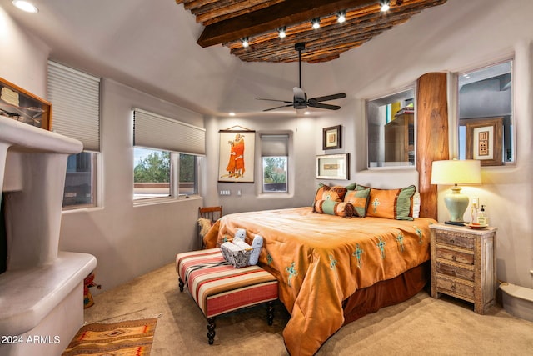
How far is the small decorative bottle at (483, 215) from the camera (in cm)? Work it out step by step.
Edge pixels: (482, 204), (483, 225)
Physical size ≈ 20.5 cm
Apparent size = √((483 − 482)² + (225 − 204)²) = 21 px
Focal length ≈ 260 px
Distance from the camera = focal length × physical size ÷ apparent size = 260 × 20.5 ÷ 21 = 253.8 cm
